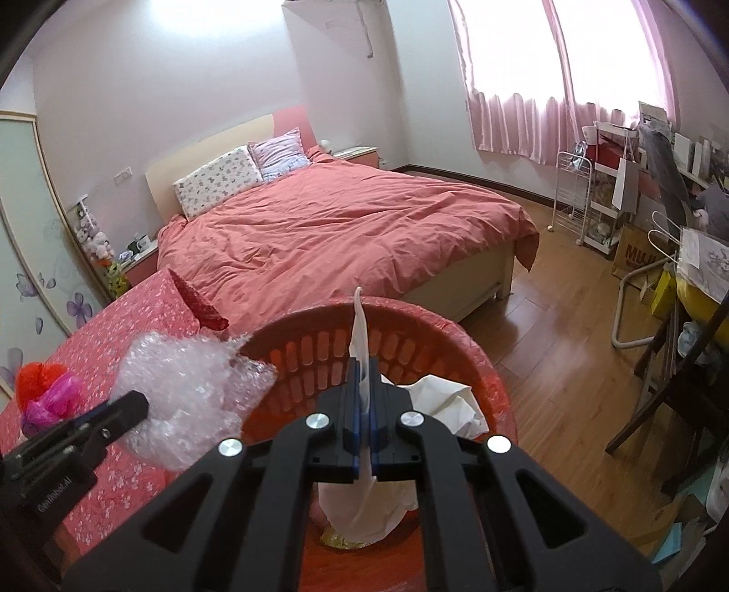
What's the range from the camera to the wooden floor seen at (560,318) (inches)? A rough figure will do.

Roughly 41 in.

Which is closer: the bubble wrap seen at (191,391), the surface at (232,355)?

Looks like the bubble wrap seen at (191,391).

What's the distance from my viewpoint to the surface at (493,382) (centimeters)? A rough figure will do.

The camera is 18 cm from the surface at (493,382).

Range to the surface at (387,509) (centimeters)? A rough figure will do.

Around 10 cm.

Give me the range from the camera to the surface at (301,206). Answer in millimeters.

Somewhere near 1363 mm.

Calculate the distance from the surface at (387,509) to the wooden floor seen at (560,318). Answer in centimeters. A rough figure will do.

Around 128 cm.

